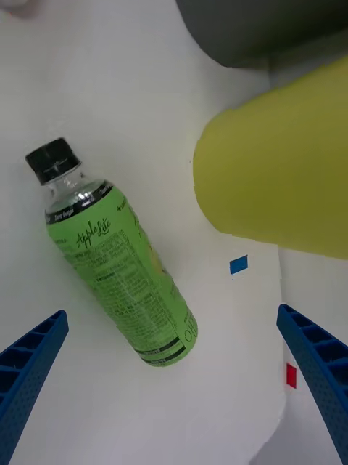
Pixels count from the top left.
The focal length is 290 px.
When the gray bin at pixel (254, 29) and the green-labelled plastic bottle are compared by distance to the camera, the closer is the green-labelled plastic bottle.
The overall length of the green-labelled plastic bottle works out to 202 mm.
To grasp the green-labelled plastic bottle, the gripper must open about 59 mm.
